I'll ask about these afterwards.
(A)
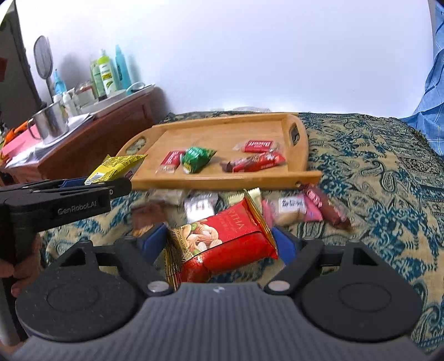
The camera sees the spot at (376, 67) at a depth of 429 millimetres.
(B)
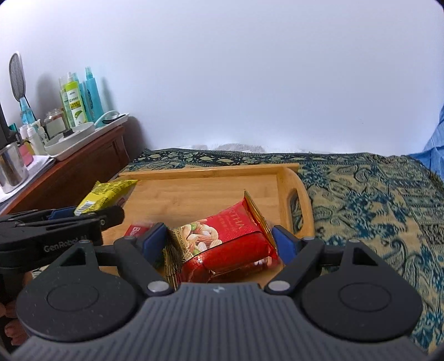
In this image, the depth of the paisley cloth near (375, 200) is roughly 264 millimetres.
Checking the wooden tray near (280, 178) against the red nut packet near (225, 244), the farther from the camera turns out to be the wooden tray.
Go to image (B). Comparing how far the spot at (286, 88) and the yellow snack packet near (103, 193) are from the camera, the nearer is the yellow snack packet near (103, 193).
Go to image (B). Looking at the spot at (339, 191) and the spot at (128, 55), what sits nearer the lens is the spot at (339, 191).
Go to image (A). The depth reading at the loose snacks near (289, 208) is 215 millimetres.
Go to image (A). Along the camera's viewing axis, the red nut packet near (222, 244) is 120 millimetres out.
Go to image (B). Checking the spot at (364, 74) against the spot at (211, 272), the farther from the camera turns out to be the spot at (364, 74).
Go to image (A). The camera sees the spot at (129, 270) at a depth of 64 millimetres.
